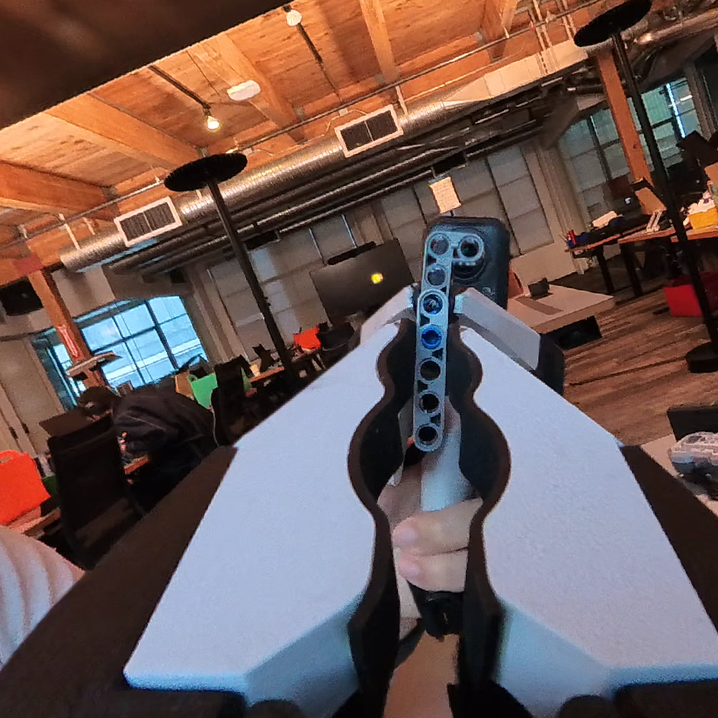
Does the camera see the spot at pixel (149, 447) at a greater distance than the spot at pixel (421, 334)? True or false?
True.
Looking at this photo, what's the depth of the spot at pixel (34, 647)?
About 7.1 centimeters from the camera.
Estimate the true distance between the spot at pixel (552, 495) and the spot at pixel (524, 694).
I get 2.5 centimeters.
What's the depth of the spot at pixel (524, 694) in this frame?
Its depth is about 7.1 centimeters.
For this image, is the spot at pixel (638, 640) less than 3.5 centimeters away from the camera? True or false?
False.
